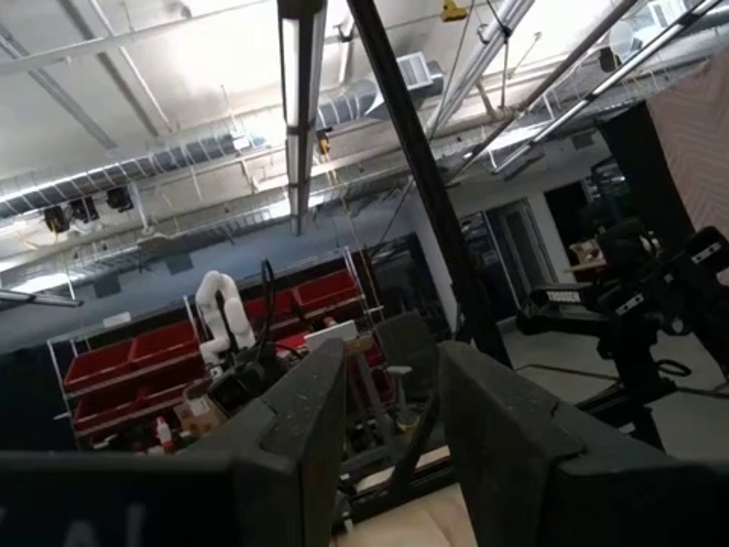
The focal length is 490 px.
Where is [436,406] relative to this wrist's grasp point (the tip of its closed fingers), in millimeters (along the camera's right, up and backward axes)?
(107, -194, -681)

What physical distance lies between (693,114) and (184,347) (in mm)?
3483

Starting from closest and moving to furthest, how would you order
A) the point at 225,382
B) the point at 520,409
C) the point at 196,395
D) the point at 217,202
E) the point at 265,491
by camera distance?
the point at 265,491 < the point at 520,409 < the point at 225,382 < the point at 196,395 < the point at 217,202

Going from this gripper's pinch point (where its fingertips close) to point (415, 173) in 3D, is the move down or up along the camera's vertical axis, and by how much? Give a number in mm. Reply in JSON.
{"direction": "up", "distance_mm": 180}

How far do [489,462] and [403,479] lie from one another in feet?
2.43

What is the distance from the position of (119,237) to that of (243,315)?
9.417 ft

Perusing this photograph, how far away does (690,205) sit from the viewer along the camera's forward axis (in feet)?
8.68

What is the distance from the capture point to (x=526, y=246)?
539.5 cm

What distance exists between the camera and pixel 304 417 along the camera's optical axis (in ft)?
0.23

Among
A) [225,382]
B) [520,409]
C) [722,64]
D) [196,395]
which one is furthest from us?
[196,395]

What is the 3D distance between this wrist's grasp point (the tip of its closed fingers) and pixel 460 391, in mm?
21

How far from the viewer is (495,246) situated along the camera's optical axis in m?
5.41

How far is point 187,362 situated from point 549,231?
13.022 feet

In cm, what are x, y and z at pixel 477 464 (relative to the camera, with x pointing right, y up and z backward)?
(1.9, -3.2, -8.3)

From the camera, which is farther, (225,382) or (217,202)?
(217,202)

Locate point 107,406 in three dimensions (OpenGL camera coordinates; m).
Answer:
(-1.882, -0.970, -3.525)

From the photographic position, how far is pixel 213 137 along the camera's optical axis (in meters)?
3.89

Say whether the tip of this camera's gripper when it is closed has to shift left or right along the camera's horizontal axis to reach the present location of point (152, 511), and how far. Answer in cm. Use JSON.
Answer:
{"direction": "left", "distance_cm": 2.3}

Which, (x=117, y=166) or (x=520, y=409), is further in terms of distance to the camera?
(x=117, y=166)

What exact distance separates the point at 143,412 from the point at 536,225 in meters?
4.29

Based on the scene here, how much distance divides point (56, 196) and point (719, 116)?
176.10 inches

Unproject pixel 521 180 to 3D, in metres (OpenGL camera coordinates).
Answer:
(1.778, 1.060, -5.615)

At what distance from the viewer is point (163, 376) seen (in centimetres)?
359.1

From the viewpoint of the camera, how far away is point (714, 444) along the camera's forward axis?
7.396 feet

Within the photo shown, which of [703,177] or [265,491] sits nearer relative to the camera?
[265,491]

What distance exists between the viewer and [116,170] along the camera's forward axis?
3.88 m

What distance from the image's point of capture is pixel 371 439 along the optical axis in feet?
10.35
